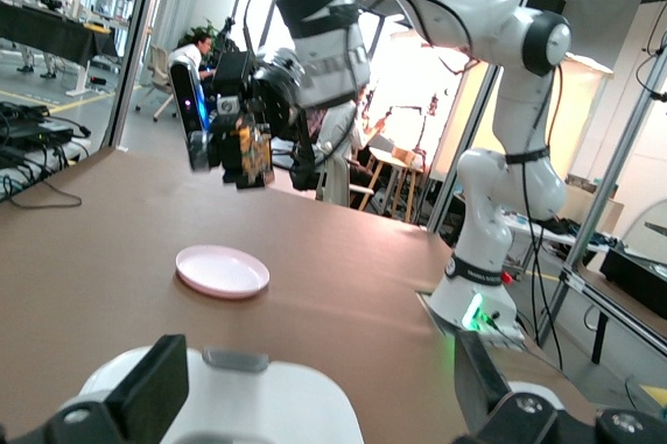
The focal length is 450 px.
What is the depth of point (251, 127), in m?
0.521
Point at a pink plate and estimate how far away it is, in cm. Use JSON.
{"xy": [223, 272], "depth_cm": 88.9}
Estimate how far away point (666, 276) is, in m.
1.719
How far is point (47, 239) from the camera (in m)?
0.831
